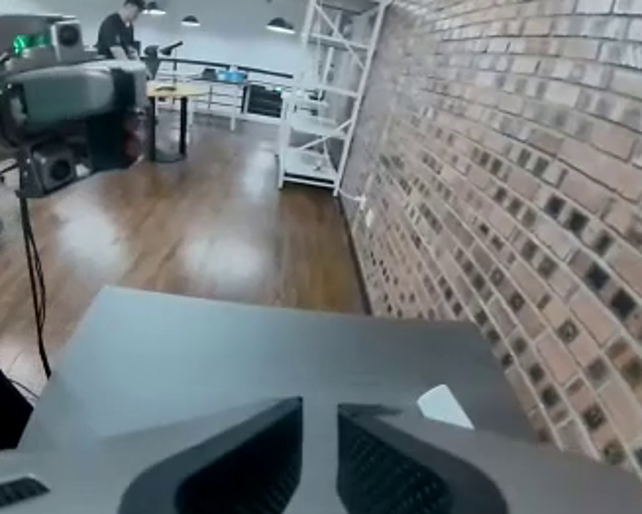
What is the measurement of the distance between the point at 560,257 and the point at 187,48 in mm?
5684

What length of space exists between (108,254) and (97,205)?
0.68 meters

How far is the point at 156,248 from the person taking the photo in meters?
1.72

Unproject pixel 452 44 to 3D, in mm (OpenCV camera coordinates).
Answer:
(556, -898, 1040)

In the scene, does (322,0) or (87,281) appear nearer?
(87,281)

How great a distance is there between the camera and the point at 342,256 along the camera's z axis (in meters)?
2.05

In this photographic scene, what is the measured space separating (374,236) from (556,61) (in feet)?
4.12

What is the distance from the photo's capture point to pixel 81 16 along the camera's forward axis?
10.013 ft

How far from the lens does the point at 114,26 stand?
2075 mm

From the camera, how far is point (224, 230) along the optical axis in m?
2.02

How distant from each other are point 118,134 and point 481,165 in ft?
3.10

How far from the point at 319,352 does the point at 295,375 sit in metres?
0.06

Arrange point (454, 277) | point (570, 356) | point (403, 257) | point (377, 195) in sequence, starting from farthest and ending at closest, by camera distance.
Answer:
1. point (377, 195)
2. point (403, 257)
3. point (454, 277)
4. point (570, 356)

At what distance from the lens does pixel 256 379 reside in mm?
417

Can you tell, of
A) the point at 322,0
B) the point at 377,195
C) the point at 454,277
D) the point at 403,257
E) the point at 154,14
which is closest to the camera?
the point at 454,277

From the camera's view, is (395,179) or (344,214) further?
(344,214)

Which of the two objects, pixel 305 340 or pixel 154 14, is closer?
pixel 305 340

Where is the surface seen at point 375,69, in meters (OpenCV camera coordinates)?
(0.443, -1.507, 2.145)

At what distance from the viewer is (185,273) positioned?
1.61m

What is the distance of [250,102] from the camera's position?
4580 mm

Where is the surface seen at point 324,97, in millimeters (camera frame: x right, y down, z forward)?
(52, -2049, 3545)

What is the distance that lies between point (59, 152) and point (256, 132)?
177.36 inches

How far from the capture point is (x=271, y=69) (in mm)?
4392
